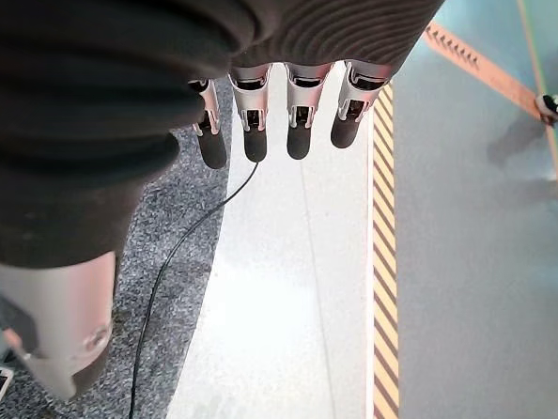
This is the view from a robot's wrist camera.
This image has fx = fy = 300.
Prompt: in the picture how much farther away point (335, 332) is than point (162, 233)
Report lengths in cm.
Response: Depth difference is 15.4 centimetres.

Prompt: Where along the depth axis is point (469, 235), counting from the camera in cm?
Response: Around 106.2 centimetres.

Prompt: Quick one: point (542, 194) or point (437, 168), which is farther out from the camera?
Response: Probably point (542, 194).

Prompt: Where along the depth axis is point (480, 151), counting from the camera in cm?
Response: It's roughly 124.2 centimetres from the lens.

Prompt: Tell me how far into the scene point (401, 137) sits, measured from the camera. Report lengths in cm.
Response: That's 105.3 centimetres.

